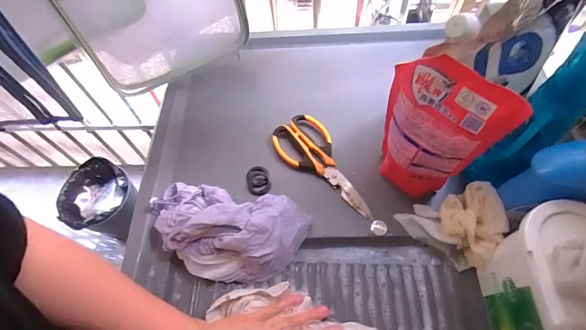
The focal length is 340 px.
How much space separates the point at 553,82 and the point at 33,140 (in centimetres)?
164.2

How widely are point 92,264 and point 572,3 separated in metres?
0.612

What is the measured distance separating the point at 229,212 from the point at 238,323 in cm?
13.4

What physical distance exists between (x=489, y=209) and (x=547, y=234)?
8.2 cm

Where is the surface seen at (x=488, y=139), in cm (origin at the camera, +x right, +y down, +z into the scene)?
(20.5, -2.7, 34.8)

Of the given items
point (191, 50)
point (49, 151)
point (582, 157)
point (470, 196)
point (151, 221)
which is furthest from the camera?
point (49, 151)

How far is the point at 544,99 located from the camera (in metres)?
0.358

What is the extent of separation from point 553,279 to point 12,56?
2.075 feet

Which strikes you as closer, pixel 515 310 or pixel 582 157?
pixel 582 157

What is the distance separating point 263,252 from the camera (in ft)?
1.397

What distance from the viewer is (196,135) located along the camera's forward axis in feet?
2.008

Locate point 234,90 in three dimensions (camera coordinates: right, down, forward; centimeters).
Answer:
(-10.9, -13.8, 62.6)

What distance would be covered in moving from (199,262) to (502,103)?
390mm

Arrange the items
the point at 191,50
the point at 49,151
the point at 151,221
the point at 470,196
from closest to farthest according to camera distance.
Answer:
the point at 470,196, the point at 151,221, the point at 191,50, the point at 49,151

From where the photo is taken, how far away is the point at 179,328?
0.383m

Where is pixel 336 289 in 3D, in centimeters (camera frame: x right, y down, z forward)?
(6.0, 16.9, 45.4)

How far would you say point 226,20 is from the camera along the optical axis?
24.22 inches

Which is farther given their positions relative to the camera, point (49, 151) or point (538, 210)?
point (49, 151)

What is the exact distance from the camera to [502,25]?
319mm

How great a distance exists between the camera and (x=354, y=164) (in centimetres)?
53.4

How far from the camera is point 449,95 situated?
33.7cm

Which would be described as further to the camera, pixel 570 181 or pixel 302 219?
pixel 302 219

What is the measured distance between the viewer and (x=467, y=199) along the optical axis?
0.434m
